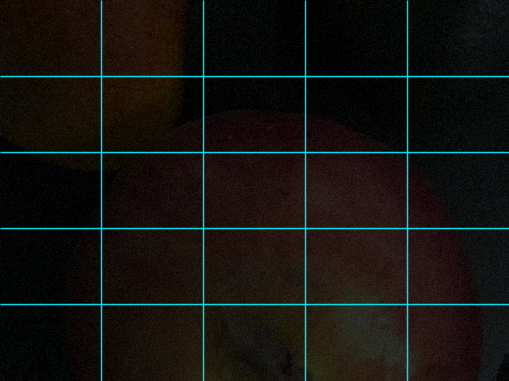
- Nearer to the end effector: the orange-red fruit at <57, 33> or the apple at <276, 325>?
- The apple
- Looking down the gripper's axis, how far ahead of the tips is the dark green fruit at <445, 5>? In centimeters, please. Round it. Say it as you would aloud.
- Three centimetres
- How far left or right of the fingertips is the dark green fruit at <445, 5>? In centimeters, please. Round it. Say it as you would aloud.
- Right by three centimetres
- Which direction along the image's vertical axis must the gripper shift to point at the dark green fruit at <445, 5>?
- Up
